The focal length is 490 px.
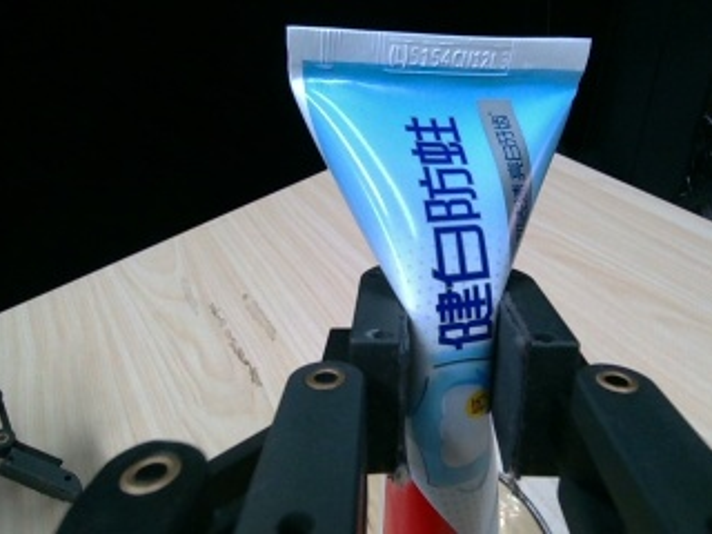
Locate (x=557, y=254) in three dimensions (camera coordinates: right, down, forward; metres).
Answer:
(0.148, -0.009, 0.343)

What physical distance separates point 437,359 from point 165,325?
31.1 centimetres

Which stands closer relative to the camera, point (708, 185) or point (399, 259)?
point (399, 259)

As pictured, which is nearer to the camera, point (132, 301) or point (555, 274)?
point (555, 274)

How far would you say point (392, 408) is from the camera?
0.075 metres

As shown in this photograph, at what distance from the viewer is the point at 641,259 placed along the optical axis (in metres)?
0.324

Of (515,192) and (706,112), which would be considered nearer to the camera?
(515,192)

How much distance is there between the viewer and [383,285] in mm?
92

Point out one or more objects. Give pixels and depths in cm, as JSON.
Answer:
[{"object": "blue-and-white plastic toothpaste tube", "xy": [441, 210], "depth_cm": 8.4}]

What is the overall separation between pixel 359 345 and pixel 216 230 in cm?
38.3

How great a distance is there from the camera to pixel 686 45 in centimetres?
98.9

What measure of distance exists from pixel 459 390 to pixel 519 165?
0.138 ft

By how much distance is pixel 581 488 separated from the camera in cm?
6.6

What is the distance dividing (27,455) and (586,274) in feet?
1.128

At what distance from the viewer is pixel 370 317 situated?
3.19 inches

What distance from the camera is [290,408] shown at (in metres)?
0.064

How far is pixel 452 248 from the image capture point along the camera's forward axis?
0.273ft

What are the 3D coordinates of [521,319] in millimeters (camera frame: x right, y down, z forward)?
(27, 8, 76)
